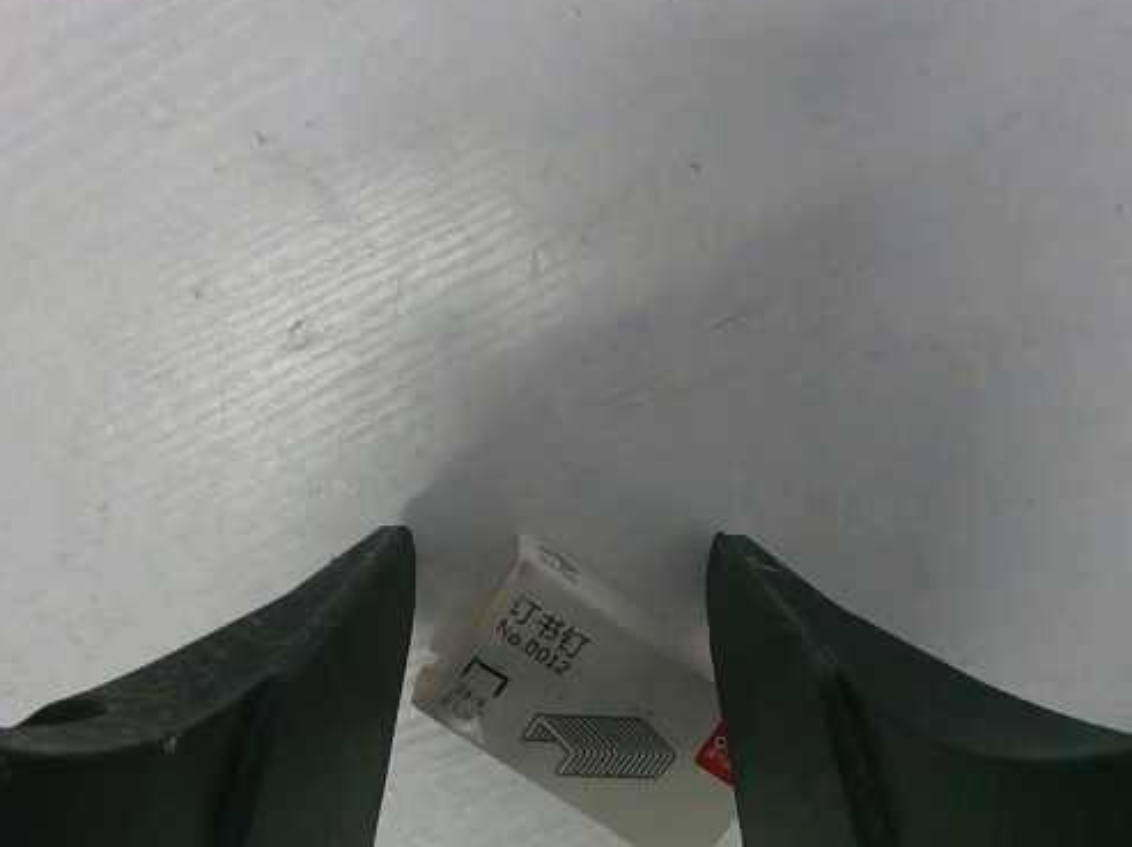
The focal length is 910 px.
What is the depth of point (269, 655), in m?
0.090
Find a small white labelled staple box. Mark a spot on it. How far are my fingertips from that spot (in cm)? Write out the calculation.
Where the fingertips would meet: at (558, 554), depth: about 14.9 cm
Small white labelled staple box: at (559, 685), depth: about 13.8 cm
Ahead = object depth - fingertip depth = 13.8 - 14.9 = -1.1 cm
Right of the fingertips: about 0.0 cm
Down from the fingertips: about 1.9 cm
Straight-line distance = sqrt(ahead^2 + right^2 + down^2) = sqrt((-1.1)^2 + 0.0^2 + 1.9^2) = 2.2 cm
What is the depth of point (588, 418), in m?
0.145
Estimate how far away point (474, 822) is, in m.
0.163
